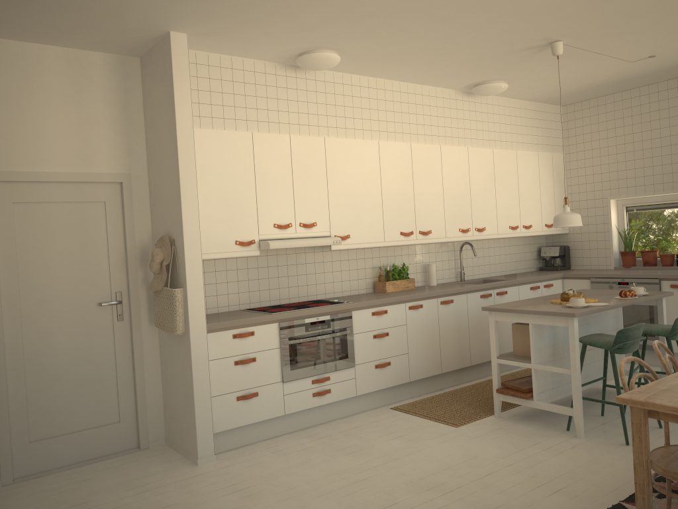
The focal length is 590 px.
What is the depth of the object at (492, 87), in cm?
583.6
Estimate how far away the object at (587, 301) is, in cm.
448.5
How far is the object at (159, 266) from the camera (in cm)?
411.8
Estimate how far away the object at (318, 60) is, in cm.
460.1
